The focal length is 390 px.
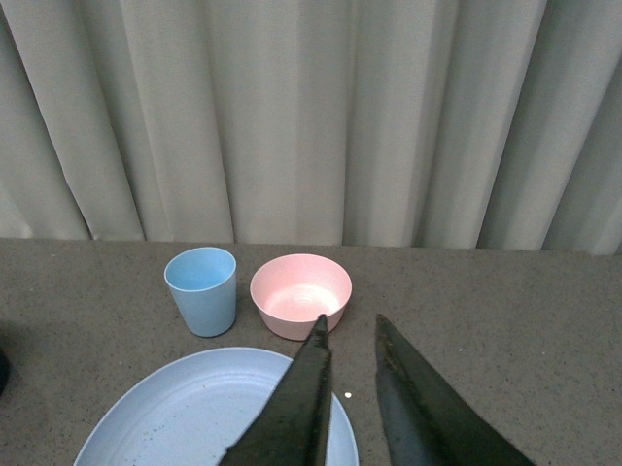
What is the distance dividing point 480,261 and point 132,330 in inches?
19.07

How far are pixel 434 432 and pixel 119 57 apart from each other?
1.785 feet

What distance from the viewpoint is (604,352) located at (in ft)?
1.413

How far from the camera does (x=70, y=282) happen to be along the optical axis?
530 mm

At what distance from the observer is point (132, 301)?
497 mm

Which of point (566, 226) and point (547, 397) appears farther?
point (566, 226)

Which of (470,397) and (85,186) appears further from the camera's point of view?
(85,186)

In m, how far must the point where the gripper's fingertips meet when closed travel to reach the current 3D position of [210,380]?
0.323

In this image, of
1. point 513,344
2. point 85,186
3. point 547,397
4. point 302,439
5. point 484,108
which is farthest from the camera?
point 85,186

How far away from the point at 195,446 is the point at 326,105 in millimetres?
401

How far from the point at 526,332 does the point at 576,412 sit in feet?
0.335

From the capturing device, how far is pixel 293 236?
0.603 metres

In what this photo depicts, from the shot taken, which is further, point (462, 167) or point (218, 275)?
point (462, 167)

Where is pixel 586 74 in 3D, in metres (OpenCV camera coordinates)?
(0.330, -0.197, 0.461)

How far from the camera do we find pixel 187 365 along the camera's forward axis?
0.379 m

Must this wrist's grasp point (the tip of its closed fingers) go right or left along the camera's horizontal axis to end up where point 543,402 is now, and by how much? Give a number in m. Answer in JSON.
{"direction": "right", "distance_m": 0.221}

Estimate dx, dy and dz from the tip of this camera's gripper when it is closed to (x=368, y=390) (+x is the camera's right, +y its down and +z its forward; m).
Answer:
(0.050, 0.132, 0.287)

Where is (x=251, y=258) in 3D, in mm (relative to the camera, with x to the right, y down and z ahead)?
(-90, 31, 578)

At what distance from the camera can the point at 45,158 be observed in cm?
53.0

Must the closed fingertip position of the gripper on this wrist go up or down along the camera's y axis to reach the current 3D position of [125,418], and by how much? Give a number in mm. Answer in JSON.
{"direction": "down", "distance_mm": 138}

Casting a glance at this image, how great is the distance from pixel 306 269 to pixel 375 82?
255mm

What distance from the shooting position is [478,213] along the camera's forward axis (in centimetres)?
57.5

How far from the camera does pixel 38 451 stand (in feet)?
1.110

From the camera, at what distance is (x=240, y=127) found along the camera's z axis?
0.512 metres

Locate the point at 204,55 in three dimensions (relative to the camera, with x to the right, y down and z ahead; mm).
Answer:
(-126, -216, 455)

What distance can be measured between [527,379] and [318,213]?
0.335 m

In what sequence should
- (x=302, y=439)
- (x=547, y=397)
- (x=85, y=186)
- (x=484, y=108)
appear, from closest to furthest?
(x=302, y=439) < (x=547, y=397) < (x=484, y=108) < (x=85, y=186)
